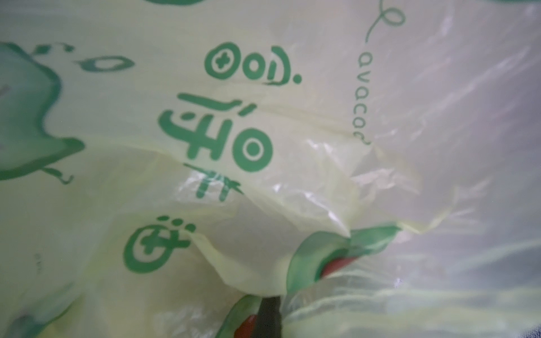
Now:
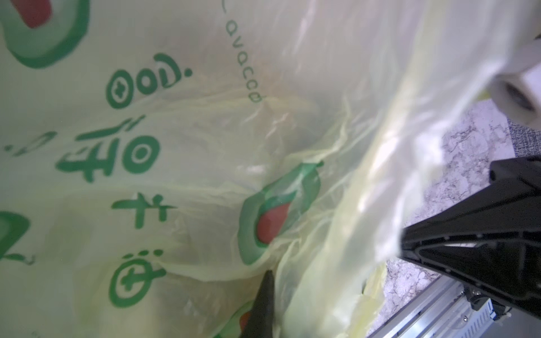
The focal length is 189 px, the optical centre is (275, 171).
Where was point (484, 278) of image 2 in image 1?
moved
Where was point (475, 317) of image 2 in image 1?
out of view
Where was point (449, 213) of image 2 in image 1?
moved
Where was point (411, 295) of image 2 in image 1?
out of view
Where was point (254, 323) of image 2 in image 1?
on the gripper
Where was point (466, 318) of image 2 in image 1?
out of view
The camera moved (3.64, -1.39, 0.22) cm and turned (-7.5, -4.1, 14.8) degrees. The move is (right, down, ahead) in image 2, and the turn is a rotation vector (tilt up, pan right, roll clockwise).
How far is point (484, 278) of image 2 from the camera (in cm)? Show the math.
Match in image 1: it moved, so can't triangulate
Estimated depth ~ 11.2 cm
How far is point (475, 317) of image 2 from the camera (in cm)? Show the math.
Match in image 1: out of view, so can't triangulate
Estimated depth ~ 36.7 cm
